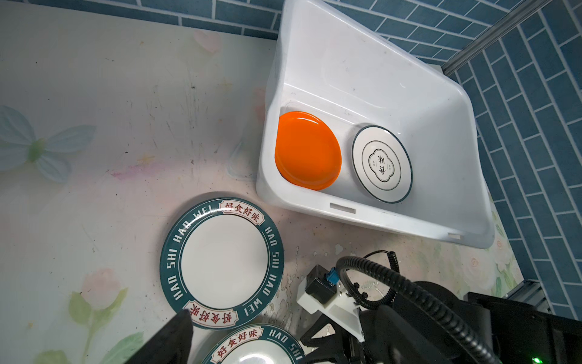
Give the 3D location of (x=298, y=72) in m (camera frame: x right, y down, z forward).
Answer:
(0.030, -0.240, 0.413)

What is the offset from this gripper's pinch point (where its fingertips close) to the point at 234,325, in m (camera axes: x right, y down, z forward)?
(-0.069, 0.119, 0.200)

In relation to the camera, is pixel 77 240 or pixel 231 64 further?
pixel 231 64

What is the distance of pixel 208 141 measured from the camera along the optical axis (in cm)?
35.5

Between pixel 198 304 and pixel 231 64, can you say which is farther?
pixel 231 64

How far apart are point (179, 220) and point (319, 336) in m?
0.27

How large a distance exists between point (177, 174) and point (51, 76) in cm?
21.3

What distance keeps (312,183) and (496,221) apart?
67.8cm

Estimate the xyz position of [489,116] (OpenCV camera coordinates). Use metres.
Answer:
(0.695, -0.260, 0.688)

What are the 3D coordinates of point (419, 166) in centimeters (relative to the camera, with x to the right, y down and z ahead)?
(32.8, -7.4, 48.9)

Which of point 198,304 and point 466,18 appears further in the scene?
point 466,18

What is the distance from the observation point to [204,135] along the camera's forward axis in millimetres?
355

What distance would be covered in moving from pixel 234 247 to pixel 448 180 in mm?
445

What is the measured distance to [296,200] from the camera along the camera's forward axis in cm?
22.6

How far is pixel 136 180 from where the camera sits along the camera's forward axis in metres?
0.30

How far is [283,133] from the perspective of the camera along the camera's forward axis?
1.219ft

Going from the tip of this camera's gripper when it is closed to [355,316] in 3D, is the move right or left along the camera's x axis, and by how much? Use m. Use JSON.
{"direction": "right", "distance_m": 0.090}

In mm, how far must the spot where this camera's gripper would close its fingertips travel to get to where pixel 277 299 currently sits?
265

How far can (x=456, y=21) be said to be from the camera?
56.9 centimetres

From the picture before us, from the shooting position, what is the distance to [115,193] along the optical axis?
29.0 centimetres

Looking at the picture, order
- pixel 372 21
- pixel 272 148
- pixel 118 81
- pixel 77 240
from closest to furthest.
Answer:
pixel 272 148 → pixel 77 240 → pixel 118 81 → pixel 372 21

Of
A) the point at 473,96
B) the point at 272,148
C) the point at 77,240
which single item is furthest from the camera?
the point at 473,96

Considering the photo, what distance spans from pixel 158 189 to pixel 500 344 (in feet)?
1.42

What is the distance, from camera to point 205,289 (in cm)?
29.9

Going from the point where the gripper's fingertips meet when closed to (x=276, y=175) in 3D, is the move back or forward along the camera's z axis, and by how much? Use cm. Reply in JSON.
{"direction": "forward", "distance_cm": 13.0}

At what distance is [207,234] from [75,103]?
10.27 inches

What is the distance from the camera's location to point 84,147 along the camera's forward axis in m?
0.29
